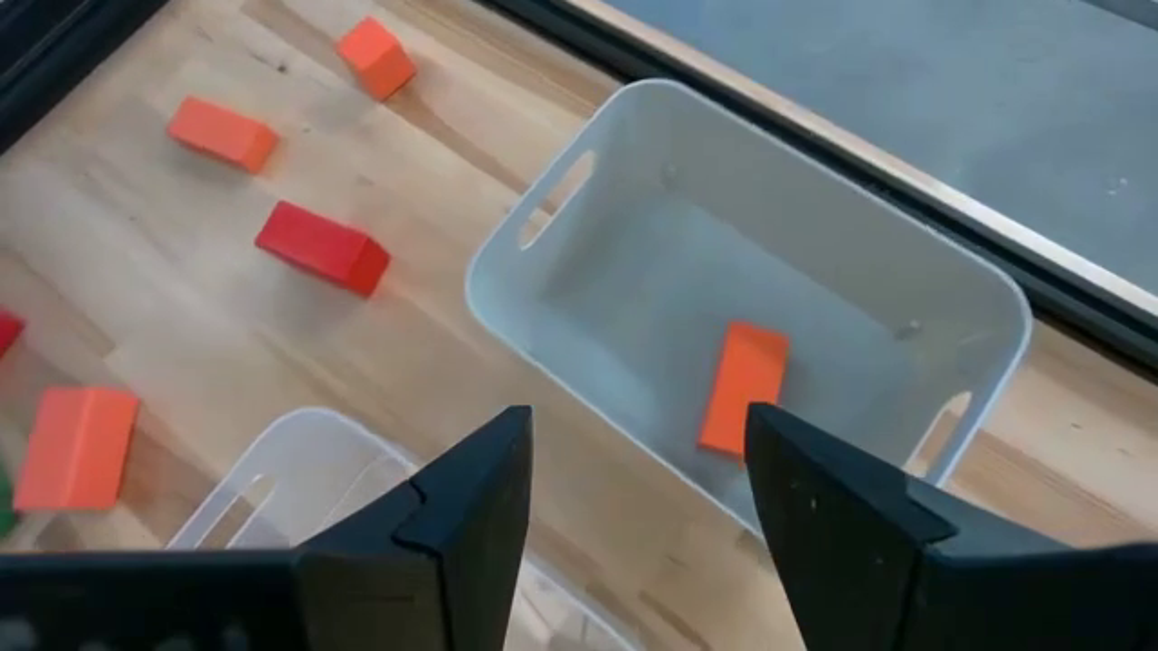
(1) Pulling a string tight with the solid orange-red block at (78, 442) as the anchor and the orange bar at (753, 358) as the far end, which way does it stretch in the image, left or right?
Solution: Right.
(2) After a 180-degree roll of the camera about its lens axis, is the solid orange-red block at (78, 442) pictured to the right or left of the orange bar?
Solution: Right.
